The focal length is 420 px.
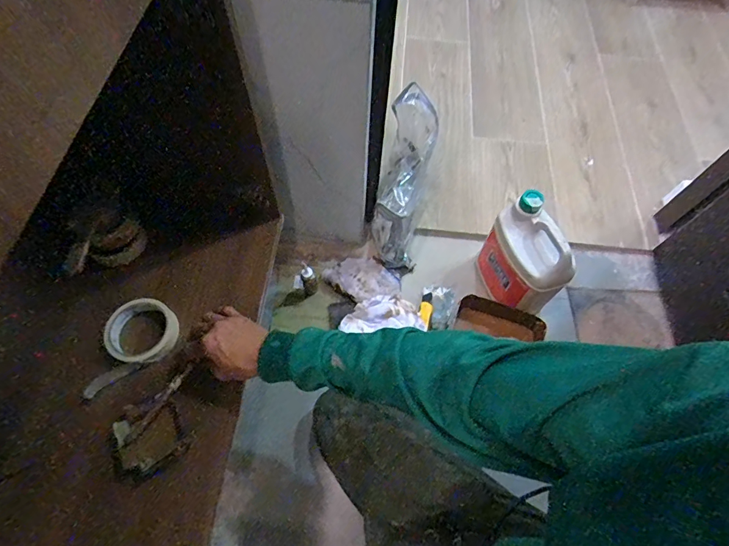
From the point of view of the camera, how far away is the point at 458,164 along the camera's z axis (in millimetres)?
1090

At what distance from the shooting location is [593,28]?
135.5cm

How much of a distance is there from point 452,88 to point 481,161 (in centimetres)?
32.7

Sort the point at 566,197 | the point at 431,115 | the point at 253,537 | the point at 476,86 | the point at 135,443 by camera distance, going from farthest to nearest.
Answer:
the point at 476,86, the point at 566,197, the point at 431,115, the point at 253,537, the point at 135,443

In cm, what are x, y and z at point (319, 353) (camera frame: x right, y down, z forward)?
(-5.2, 9.5, 49.1)

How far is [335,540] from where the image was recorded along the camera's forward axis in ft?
2.39

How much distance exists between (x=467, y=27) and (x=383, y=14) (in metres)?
1.01

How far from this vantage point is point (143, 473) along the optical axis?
0.53m

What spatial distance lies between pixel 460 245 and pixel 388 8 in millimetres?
557

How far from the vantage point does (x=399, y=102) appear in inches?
34.75

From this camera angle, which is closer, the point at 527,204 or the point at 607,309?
the point at 527,204

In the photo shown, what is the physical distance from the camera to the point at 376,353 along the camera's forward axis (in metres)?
0.45

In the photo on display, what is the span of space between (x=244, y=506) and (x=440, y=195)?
79.1cm

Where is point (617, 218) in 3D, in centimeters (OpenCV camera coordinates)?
(60.2, -13.0, 99.1)

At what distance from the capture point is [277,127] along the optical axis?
2.245ft

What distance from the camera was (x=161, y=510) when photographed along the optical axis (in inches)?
20.24

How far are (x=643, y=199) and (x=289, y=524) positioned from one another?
110.8cm

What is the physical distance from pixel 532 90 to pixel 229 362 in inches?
46.63

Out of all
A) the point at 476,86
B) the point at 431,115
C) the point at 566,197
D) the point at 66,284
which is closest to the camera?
the point at 66,284

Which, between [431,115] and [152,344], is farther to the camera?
[431,115]

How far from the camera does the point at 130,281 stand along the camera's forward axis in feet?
2.15

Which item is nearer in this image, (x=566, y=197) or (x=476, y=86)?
(x=566, y=197)

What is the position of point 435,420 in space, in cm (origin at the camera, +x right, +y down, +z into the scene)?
(7.2, 15.0, 42.1)
